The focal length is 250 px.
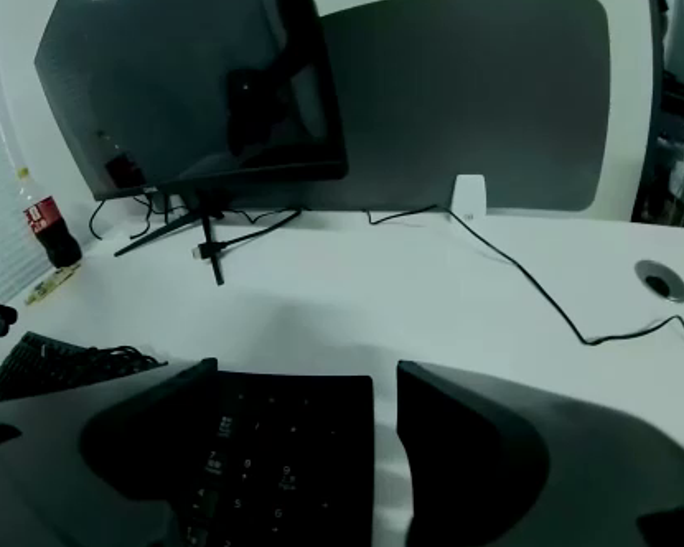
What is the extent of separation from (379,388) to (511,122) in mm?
285

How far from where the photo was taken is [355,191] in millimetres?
339

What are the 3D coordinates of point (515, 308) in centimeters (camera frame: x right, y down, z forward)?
(14.2, 3.1, 19.1)

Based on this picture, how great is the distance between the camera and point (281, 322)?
21.4 centimetres

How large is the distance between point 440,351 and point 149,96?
1.246 feet

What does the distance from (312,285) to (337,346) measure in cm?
7.7

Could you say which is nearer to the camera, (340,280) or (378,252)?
(340,280)

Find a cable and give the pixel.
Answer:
(557, 307)

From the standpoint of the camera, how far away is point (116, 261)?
361 mm

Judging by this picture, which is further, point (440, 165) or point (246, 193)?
point (246, 193)

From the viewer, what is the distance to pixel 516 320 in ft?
0.599

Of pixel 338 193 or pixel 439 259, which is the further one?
pixel 338 193

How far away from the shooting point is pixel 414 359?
0.172m

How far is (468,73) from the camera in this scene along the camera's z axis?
20.0 centimetres

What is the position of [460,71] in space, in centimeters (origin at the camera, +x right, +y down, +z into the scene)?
(12.9, -20.0, 20.1)

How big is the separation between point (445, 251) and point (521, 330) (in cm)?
11.3

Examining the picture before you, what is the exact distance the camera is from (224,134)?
20.1 cm

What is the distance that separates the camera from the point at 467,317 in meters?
0.194
